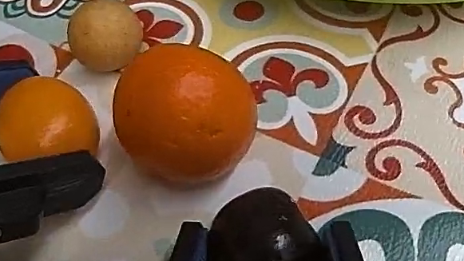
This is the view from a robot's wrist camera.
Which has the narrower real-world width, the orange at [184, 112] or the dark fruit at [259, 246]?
dark fruit
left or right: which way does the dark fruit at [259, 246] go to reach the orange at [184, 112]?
left
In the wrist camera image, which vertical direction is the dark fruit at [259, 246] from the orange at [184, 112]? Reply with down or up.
down
